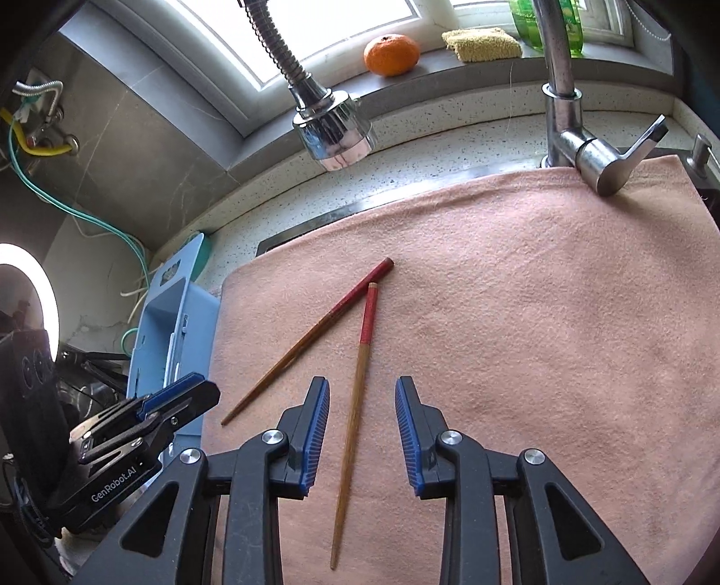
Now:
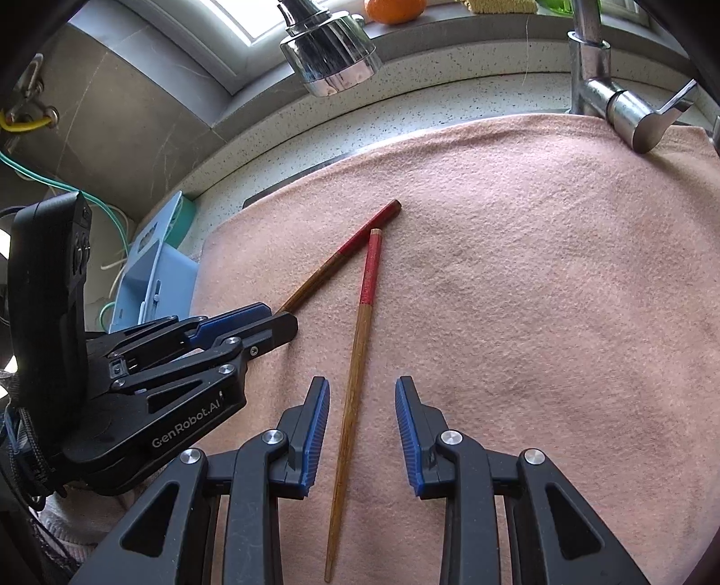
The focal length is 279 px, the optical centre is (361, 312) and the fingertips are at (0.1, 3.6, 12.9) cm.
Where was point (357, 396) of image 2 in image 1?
[358, 413]
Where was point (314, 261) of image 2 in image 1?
[324, 307]
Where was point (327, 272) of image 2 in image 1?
[334, 317]
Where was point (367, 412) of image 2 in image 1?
[366, 426]
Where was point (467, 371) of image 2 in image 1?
[440, 394]
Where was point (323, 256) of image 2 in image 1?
[331, 303]
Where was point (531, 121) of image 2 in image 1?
[505, 179]
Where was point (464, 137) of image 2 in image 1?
[446, 199]
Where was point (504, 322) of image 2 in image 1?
[469, 357]
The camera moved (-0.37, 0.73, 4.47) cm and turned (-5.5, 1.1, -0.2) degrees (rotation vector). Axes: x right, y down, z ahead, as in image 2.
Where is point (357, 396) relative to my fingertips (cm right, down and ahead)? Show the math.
In image 1: (358, 413)
Lens distortion: too large to triangulate
Estimated depth ~ 13.8 cm
Right of the camera = (x - centre x) * depth / focal length = (357 - 361) * 13.8 / 279 = -0.2 cm
Down from the camera = (y - centre y) * depth / focal length = (396 - 312) * 13.8 / 279 = 4.2 cm
From the fingertips = (right, down, depth) - fingertips = (-0.2, 4.2, 13.8) - (0.1, 3.6, 12.9) = (-0.3, 0.6, 0.9) cm
Between the fingers? maybe
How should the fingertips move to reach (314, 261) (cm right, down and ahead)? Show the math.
In image 1: (324, 307)
Lens distortion: small
Without the rotation = (324, 307) rotated by (5.5, -1.1, 0.2) degrees = (318, 280)
Shift in y = 280 - 261 = 19 px
Pixels from centre = 280 - 312 = -32 px
Depth = (focal length * move down - pixels from centre * move ahead) / shift = (279 * 0.73 - (-32) * 4.47) / 19 = (203.67 - (-143.04)) / 19 = 346.71 / 19 = 18.2 cm
Right of the camera = (x - centre x) * depth / focal length = (314 - 361) * 18.2 / 279 = -3.1 cm
Down from the camera = (y - centre y) * depth / focal length = (261 - 312) * 18.2 / 279 = -3.3 cm
From the fingertips = (right, down, depth) - fingertips = (-3.1, -3.3, 18.2) - (0.1, 3.6, 12.9) = (-3.2, -6.9, 5.3) cm
Between the fingers? no
